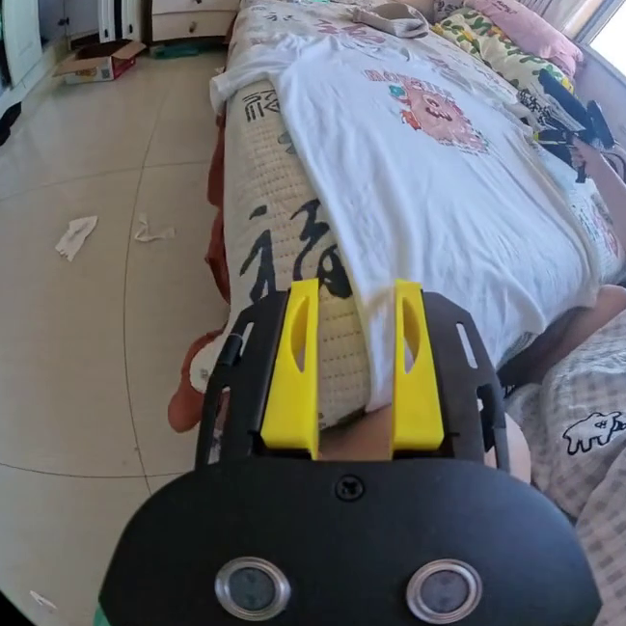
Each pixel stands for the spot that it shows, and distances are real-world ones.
1. How far do you reckon the point at (362, 193) is from the point at (316, 269)?
Roughly 3.5 inches.
2. How far do you reckon the point at (301, 127) is from the point at (428, 340)?
Roughly 10.9 inches.
3. How far do you reckon the point at (454, 403) is from the point at (199, 148)?
Roughly 41.8 inches.
4. Please tell me the depth of the point at (199, 148) as seen from the camera.
Roughly 32.0 inches.
